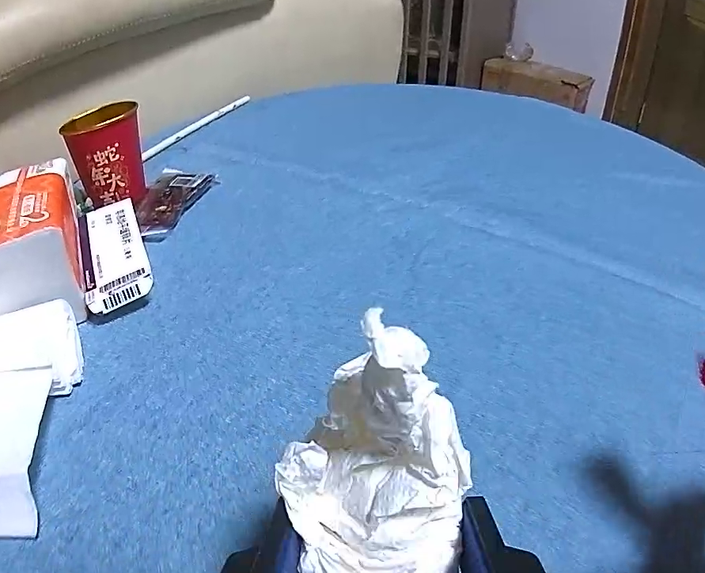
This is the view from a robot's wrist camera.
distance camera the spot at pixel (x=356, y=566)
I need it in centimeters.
roughly 8.9cm

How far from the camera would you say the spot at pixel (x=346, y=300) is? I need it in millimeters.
roughly 275mm

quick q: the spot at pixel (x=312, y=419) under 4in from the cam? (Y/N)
N

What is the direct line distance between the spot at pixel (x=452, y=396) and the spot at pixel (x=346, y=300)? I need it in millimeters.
roughly 87mm

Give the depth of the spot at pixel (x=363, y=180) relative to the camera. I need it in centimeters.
roughly 40.0cm

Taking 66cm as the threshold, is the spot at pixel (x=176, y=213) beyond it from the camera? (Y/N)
N

